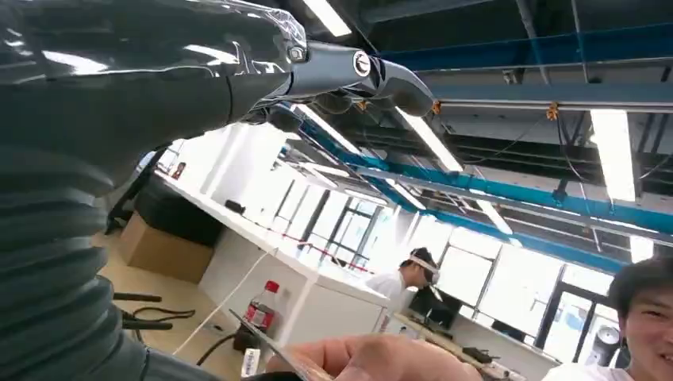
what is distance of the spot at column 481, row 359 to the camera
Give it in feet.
7.2 feet
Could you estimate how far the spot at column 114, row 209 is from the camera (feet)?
3.5 feet
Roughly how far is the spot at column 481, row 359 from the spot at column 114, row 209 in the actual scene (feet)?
7.3 feet
